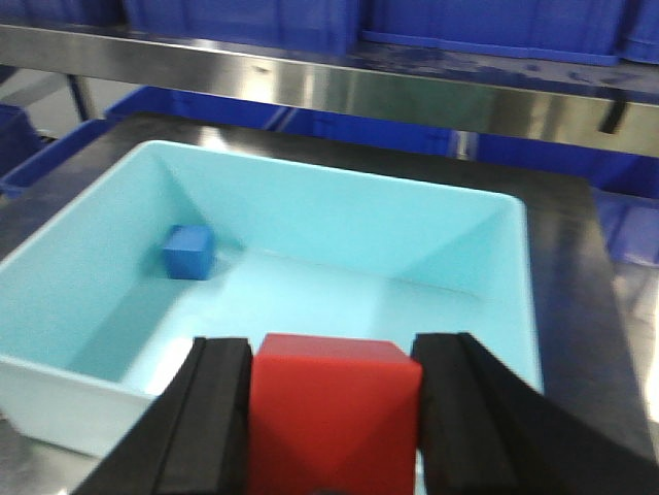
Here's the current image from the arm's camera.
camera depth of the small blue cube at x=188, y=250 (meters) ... 0.434
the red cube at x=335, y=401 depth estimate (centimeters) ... 10.0
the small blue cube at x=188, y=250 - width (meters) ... 0.044
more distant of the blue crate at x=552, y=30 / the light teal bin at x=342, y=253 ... blue crate
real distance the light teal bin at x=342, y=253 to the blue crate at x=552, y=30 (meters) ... 0.472
